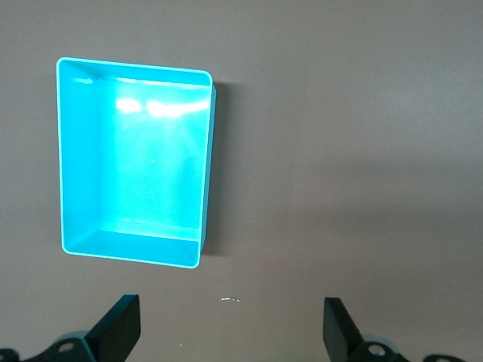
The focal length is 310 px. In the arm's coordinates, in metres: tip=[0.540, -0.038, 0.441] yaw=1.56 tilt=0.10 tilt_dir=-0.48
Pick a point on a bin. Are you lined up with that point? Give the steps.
Bin: at (207, 161)
Going straight down, the gripper lands at: (257, 189)
Gap right in the image ≈ -0.082 m
Gap up in the image ≈ 0.058 m
Image right, in the arm's axes = (cos(yaw), sin(yaw)) = (cos(1.56), sin(1.56)) = (0.011, 1.000)
Image up, in the arm's axes = (-sin(yaw), cos(yaw)) = (-1.000, 0.011)
Move = gap right * image right + gap up * image up = -0.082 * (0.011, 1.000) + 0.058 * (-1.000, 0.011) = (-0.059, -0.081) m
Goal = tip + move = (0.540, -0.038) + (-0.059, -0.081) = (0.481, -0.119) m
Length of the move = sqrt((-0.059)^2 + (-0.081)^2) = 0.100 m
Lined up (within 0.02 m)? 0.100 >= 0.02, so no
